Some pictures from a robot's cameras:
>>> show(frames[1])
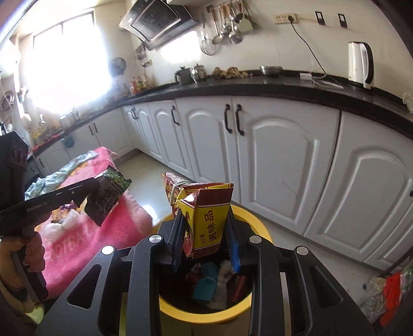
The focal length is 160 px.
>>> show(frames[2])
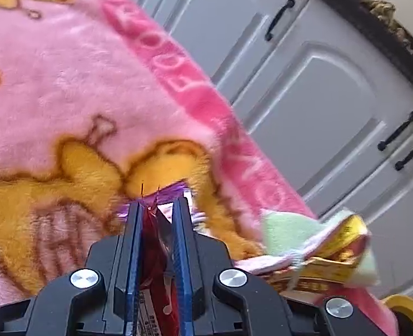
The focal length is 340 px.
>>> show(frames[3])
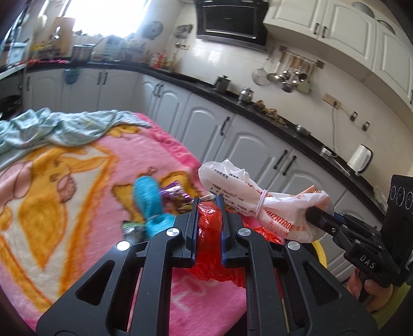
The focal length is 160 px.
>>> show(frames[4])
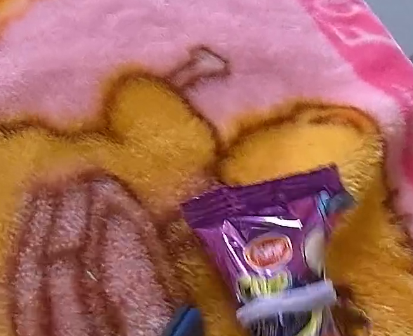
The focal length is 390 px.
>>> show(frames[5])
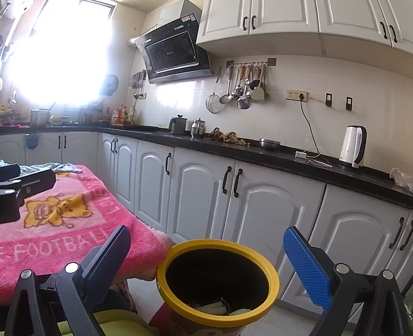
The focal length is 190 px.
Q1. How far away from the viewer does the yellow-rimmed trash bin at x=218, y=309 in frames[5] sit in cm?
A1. 41.3 cm.

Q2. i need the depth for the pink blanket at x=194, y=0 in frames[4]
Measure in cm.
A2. 22.1 cm.

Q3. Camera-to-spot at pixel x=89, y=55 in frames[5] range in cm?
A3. 181.5 cm.

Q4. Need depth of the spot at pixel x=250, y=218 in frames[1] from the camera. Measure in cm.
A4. 32.2 cm.

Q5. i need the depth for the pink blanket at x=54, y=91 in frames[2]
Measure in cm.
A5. 26.7 cm.

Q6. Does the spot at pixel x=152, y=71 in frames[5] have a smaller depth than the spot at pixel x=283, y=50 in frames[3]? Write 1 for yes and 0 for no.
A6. 0

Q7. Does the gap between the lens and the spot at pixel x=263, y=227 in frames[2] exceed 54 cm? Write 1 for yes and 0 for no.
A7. 0

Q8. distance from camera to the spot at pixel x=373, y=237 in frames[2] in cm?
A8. 80.2 cm.

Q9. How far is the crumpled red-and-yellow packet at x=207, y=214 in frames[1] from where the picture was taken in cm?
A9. 10.0 cm.

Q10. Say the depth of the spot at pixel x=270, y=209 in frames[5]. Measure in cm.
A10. 73.4 cm.

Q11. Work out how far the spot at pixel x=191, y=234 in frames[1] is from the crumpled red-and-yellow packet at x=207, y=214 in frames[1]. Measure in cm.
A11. 1.9 cm.

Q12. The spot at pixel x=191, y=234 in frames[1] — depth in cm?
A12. 10.3 cm.

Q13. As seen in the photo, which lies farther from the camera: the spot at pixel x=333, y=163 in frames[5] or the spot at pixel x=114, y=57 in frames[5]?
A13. The spot at pixel x=114, y=57 in frames[5].

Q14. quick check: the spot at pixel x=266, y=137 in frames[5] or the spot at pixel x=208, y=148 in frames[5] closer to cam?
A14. The spot at pixel x=208, y=148 in frames[5].

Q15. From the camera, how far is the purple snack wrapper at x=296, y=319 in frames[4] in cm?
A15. 9.8 cm.

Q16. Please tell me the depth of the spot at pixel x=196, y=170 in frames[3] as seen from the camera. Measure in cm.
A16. 47.2 cm.

